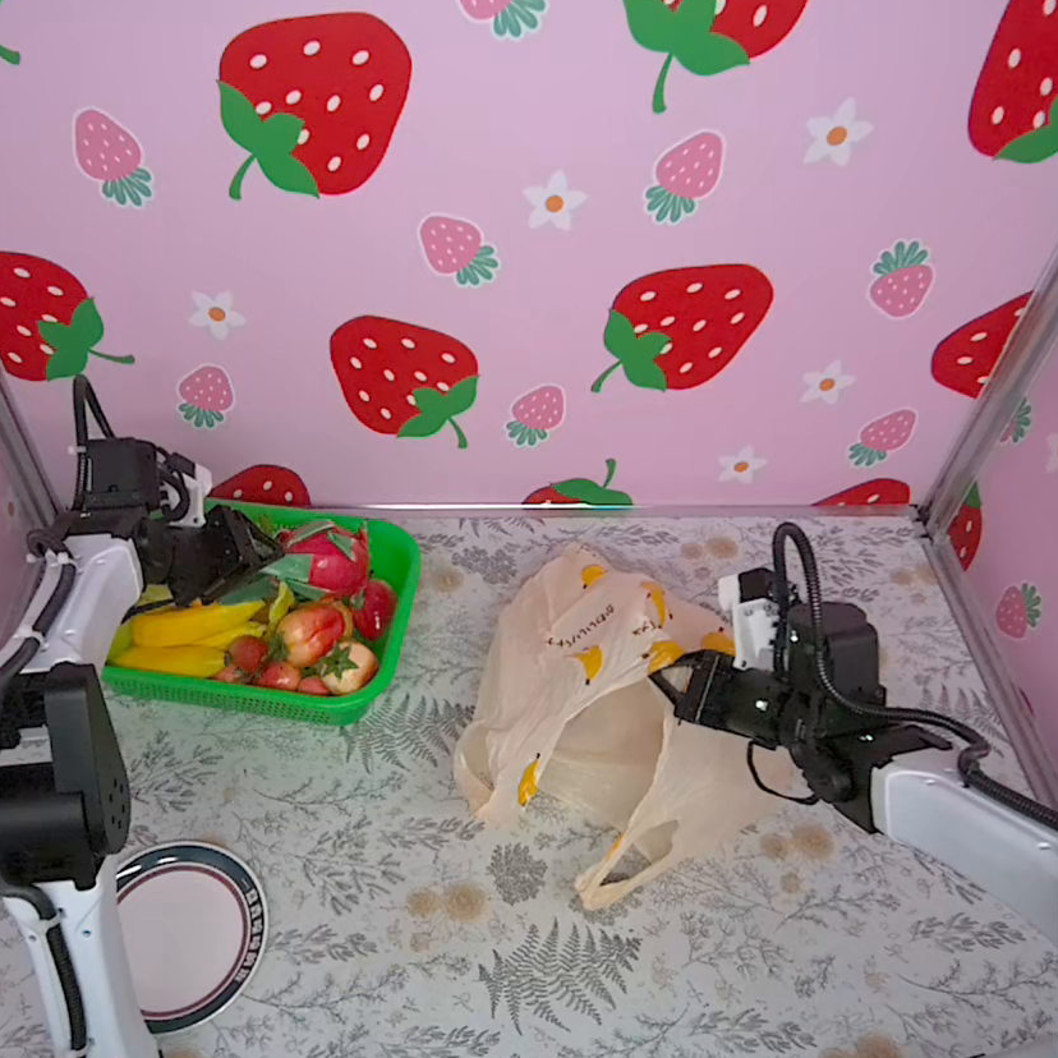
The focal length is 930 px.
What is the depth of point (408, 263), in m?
1.009
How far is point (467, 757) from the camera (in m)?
0.903
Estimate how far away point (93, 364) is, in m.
1.101
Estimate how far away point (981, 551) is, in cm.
121.1
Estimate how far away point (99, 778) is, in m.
0.570
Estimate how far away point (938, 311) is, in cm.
105.6
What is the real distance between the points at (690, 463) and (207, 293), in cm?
64.0
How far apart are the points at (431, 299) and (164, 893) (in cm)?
68.3
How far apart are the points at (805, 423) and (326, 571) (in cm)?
63.2
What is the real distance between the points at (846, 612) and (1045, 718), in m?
0.534
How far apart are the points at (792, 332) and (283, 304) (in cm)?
58.8
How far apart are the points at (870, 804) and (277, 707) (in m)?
0.586
